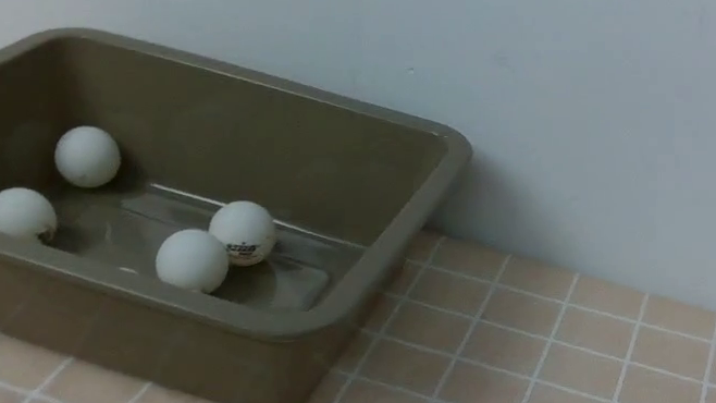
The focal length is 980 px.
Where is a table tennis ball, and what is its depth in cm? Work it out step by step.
Position in the image: (192, 264)
Opposite edges: (160, 248), (227, 271)
Span in the image = sqrt((227 - 160)^2 + (271 - 248)^2) = 71 px
True span ≈ 3.9 cm
Distance = focal length * true span / span in the image = 980 * 3.9 / 71 = 53.8 cm
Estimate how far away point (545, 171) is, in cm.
63.1
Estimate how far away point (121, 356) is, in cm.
51.6
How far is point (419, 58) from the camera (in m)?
0.61
